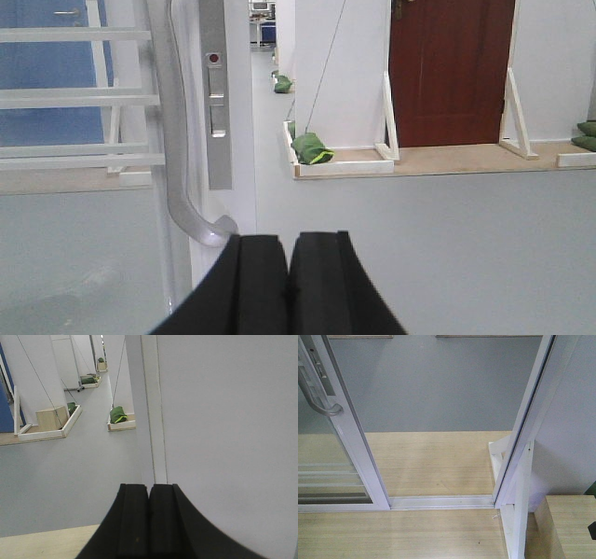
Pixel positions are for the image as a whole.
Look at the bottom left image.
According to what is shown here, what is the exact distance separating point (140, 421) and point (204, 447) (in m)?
0.174

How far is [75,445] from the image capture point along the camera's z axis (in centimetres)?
255.7

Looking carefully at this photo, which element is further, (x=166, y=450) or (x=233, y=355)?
(x=166, y=450)

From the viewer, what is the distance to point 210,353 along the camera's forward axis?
1.556ft

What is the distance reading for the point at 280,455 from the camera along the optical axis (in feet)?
1.933

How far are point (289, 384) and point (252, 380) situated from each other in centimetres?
8.8

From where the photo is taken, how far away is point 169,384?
19.15 inches

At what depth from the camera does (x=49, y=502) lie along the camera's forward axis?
178.3 cm

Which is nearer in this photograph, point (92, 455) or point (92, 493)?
point (92, 493)

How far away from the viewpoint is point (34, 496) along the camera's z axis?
1872 millimetres

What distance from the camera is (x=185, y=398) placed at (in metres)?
0.504

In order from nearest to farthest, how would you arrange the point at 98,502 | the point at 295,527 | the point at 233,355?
the point at 233,355
the point at 295,527
the point at 98,502

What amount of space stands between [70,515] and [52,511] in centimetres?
17.7

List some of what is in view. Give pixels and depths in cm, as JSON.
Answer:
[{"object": "white jamb", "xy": [153, 410], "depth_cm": 49.7}]

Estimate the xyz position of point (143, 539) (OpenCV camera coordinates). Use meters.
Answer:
(-0.001, 0.033, 0.076)

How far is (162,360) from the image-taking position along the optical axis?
46.5cm

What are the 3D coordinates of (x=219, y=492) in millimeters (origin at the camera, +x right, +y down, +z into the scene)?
(191, 142, 617)

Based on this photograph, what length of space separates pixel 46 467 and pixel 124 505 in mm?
2401
